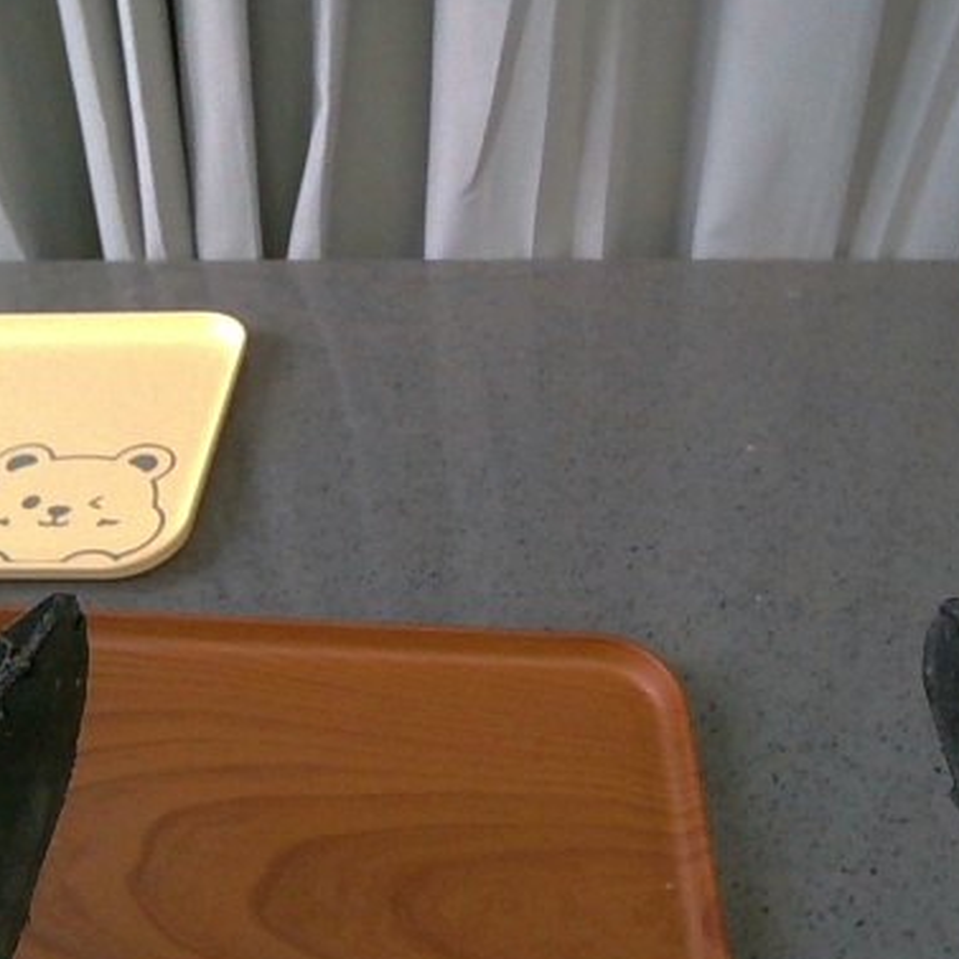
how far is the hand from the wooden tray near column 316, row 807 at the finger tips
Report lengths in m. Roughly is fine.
Approx. 0.28 m.

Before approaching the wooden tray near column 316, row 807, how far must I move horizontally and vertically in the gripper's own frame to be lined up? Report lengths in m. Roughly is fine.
Left by 0.05 m, down by 0.23 m.

